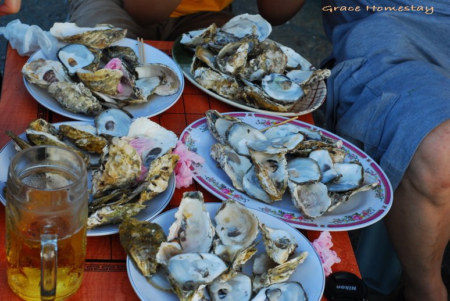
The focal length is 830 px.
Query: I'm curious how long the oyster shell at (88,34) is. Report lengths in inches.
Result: 4.8 inches
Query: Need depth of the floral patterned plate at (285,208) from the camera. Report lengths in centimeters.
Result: 116.0 centimeters
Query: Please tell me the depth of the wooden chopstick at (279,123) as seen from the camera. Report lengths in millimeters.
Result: 1338 millimeters
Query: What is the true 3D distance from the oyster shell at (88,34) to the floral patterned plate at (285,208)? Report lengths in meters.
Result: 0.446 meters
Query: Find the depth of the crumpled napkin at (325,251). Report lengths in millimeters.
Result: 1100 millimeters
